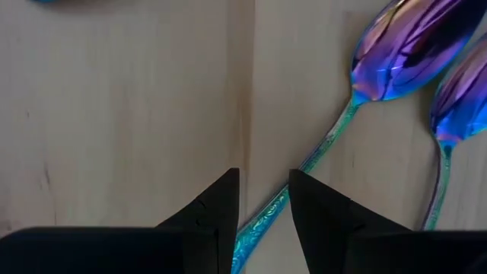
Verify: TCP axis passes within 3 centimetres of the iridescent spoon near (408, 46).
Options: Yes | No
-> No
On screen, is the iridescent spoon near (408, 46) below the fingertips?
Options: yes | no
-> no
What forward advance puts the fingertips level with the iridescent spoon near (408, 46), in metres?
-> 0.018 metres
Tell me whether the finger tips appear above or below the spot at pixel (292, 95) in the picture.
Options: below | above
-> below
